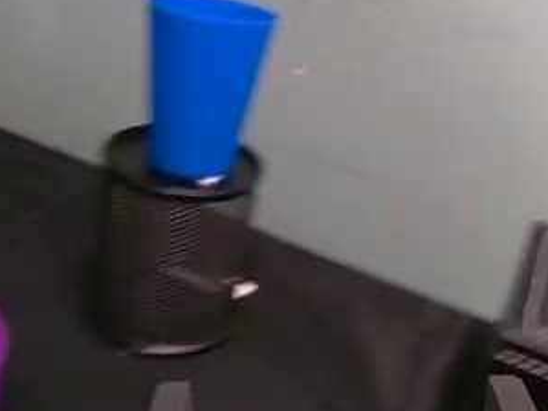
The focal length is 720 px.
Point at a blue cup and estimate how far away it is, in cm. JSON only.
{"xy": [208, 37], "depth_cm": 32.2}
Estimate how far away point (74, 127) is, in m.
0.93
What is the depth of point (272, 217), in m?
0.84
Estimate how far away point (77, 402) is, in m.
0.34
